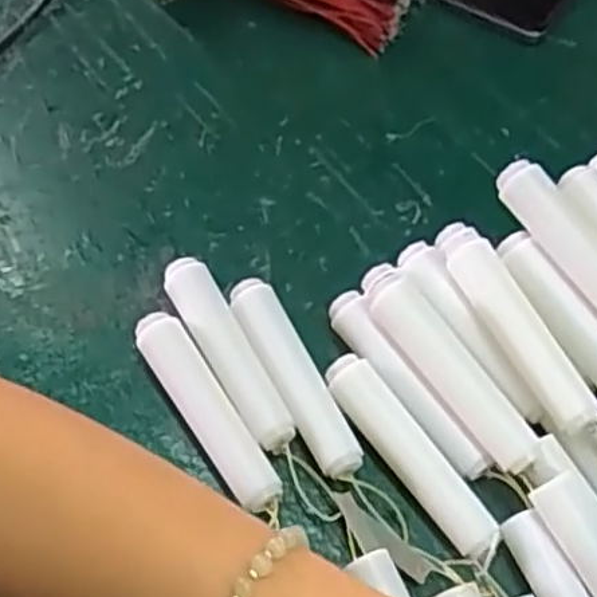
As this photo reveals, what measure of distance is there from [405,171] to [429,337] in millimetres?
113

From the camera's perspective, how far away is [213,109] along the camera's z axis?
1.431 feet

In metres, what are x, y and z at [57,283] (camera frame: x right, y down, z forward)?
(-0.107, -0.006, 0.379)

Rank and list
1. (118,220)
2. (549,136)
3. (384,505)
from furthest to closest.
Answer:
(549,136) > (118,220) > (384,505)

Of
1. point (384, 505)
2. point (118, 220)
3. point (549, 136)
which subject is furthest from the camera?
point (549, 136)

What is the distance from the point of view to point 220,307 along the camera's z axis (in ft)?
1.169

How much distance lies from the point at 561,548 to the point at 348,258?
15.3 cm

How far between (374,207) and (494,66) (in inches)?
4.39

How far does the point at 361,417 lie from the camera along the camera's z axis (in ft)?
1.100

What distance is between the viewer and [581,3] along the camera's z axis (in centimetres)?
47.9

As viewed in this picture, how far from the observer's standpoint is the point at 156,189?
1.342ft

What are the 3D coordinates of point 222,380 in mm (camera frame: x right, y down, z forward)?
(-30, 33, 339)

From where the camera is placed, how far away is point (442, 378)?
0.329 meters

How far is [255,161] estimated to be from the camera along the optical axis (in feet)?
1.375

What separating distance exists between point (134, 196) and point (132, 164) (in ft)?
0.065

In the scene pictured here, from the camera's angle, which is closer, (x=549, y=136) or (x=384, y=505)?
(x=384, y=505)

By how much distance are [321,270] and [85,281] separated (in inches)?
4.10

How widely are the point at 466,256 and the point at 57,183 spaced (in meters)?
0.196

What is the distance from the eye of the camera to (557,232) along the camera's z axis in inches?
13.62

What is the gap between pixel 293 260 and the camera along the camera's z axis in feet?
1.269

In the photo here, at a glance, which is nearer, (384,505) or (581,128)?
(384,505)

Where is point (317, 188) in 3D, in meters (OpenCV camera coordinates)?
(0.009, -0.051, 0.409)
